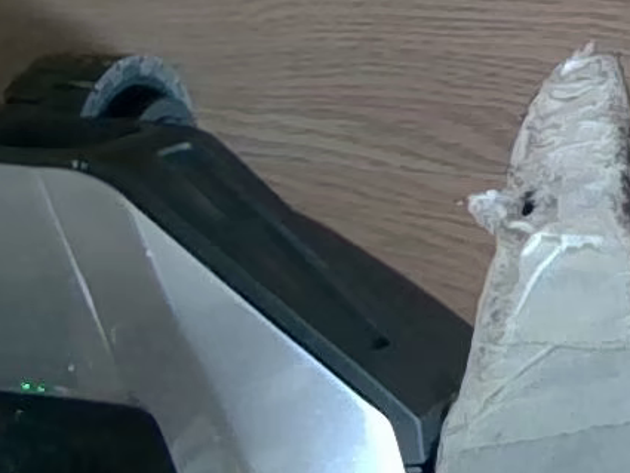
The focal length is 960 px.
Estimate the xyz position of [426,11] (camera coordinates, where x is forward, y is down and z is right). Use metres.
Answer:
(0.571, -0.135, 0.066)

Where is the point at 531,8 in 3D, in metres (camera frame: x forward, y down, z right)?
(0.547, -0.134, 0.126)

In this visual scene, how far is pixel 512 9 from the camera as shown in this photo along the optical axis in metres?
0.55

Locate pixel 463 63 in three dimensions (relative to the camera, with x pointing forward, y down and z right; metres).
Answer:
(0.573, -0.104, 0.089)

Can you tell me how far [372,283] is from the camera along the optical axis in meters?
0.46

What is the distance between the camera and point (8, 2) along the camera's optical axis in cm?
67.0

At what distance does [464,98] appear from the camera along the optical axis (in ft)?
1.90

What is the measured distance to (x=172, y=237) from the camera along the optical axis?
388 mm

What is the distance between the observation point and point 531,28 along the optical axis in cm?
55.1

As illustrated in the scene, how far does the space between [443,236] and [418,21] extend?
0.14 meters

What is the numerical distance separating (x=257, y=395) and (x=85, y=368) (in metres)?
0.07

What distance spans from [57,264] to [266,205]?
8.6cm

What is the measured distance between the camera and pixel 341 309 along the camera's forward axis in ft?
1.37

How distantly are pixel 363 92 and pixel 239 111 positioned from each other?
0.277ft

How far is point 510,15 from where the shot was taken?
1.814ft

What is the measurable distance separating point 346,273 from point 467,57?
192 millimetres

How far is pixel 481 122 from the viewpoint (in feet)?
1.91
